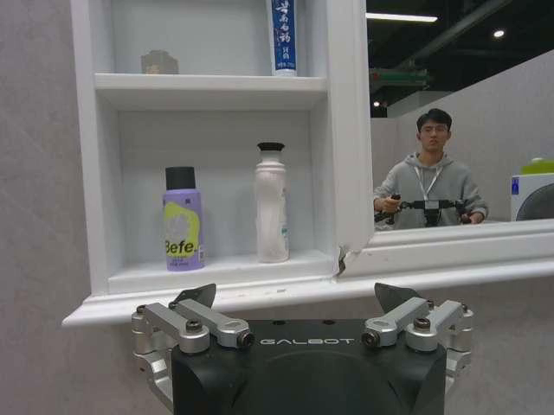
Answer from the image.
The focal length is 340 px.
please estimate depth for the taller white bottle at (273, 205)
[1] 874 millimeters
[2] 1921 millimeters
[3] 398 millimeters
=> [3] 398 millimeters
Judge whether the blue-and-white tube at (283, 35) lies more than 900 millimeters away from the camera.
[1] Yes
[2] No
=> [2] No
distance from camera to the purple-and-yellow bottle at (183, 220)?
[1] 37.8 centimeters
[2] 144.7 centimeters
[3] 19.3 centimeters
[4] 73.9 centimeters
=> [1] 37.8 centimeters
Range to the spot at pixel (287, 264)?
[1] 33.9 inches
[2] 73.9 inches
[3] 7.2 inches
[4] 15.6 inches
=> [4] 15.6 inches
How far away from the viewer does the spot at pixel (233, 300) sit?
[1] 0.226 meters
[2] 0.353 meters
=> [2] 0.353 meters
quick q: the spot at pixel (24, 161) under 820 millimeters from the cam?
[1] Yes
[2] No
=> [1] Yes
